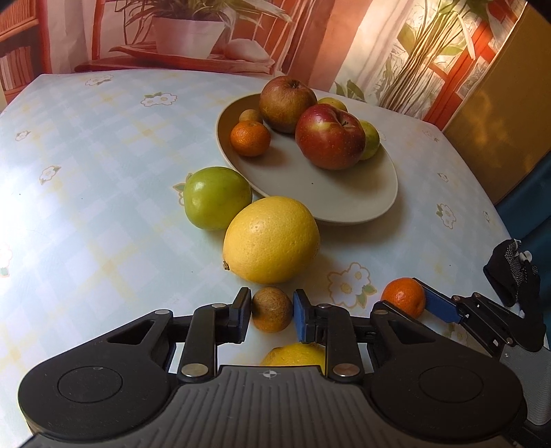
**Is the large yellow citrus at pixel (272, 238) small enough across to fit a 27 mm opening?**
No.

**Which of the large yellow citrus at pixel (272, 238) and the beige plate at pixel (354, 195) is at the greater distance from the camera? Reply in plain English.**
Comparing how far the large yellow citrus at pixel (272, 238) and the beige plate at pixel (354, 195) are from the camera, the farther is the beige plate.

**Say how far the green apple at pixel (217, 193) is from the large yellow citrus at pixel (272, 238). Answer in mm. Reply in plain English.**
The large yellow citrus at pixel (272, 238) lies at a distance from the green apple at pixel (217, 193) of about 49 mm.

